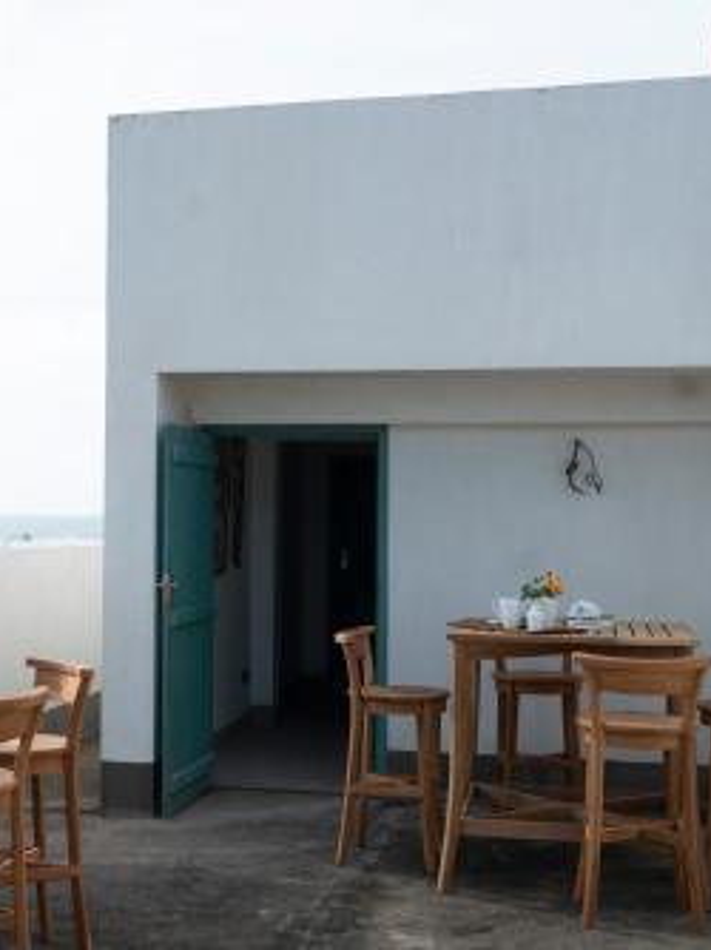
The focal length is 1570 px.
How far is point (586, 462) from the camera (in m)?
8.680
